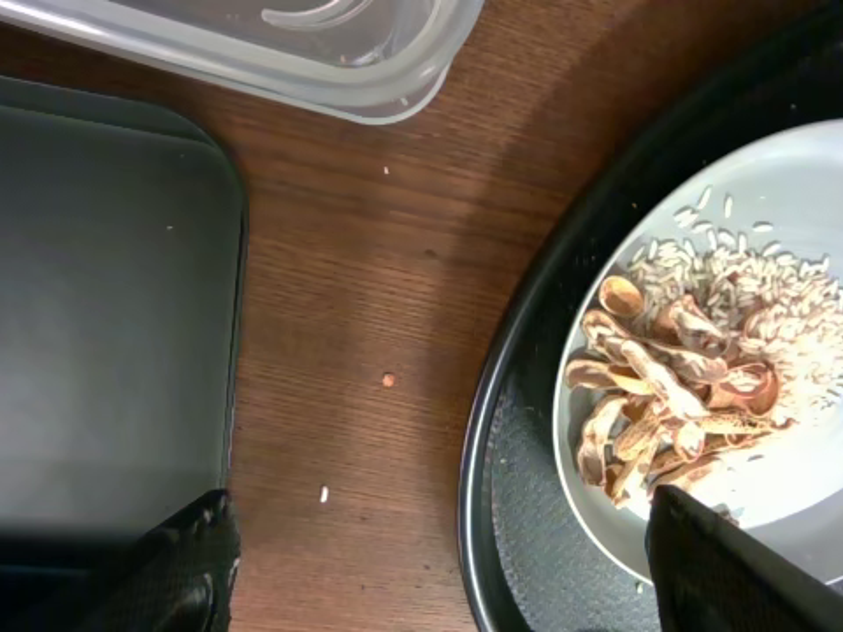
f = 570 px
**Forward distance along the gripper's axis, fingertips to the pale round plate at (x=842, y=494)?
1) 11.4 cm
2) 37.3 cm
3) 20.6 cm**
1

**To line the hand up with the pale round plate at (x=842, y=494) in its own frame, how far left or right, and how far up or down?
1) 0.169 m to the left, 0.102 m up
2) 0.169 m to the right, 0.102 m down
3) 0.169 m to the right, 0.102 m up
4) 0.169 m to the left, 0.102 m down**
2

